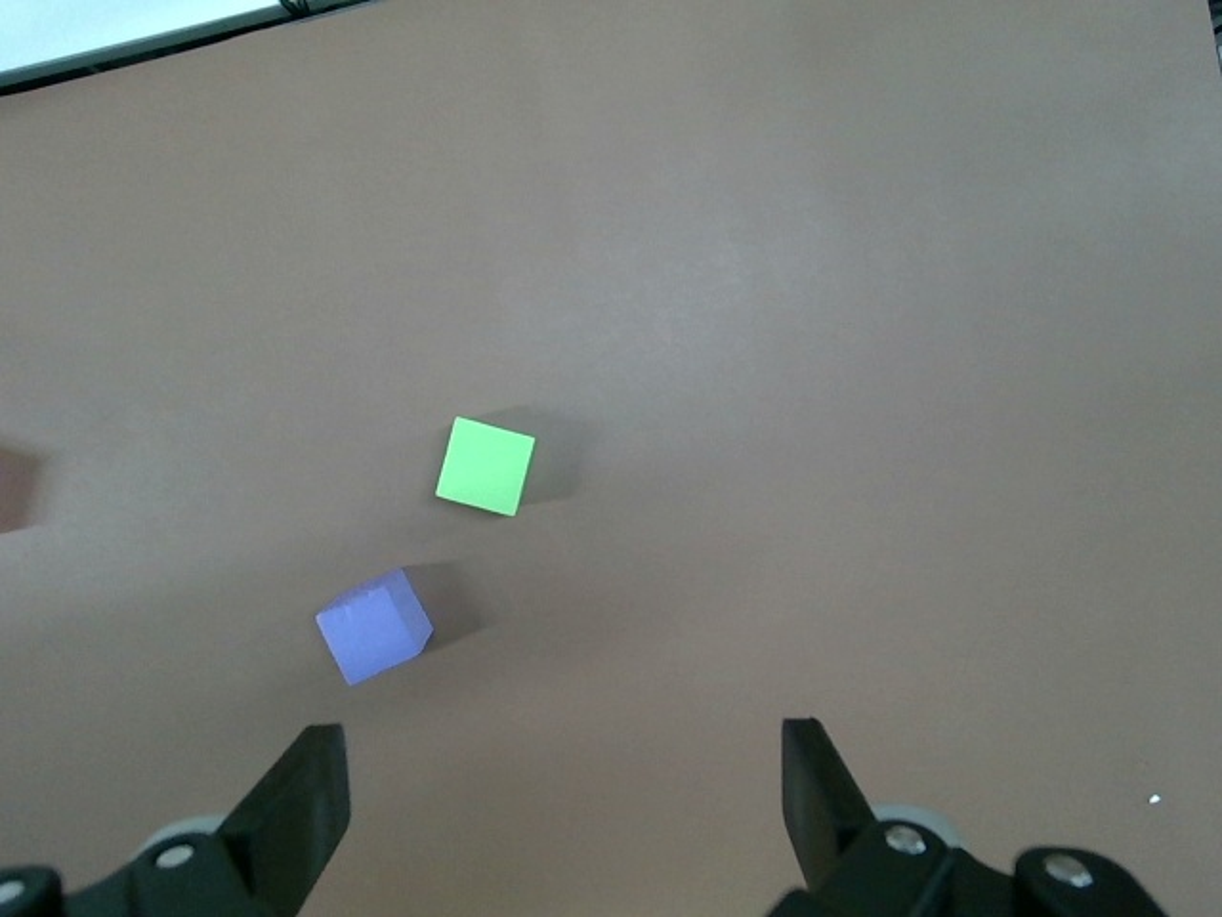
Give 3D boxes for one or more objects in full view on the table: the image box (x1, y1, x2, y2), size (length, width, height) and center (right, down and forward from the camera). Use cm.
1. blue cube: [317, 569, 433, 686]; [6.8, 6.4, 6.5]; [-17.8, 12.4, 57.8] cm

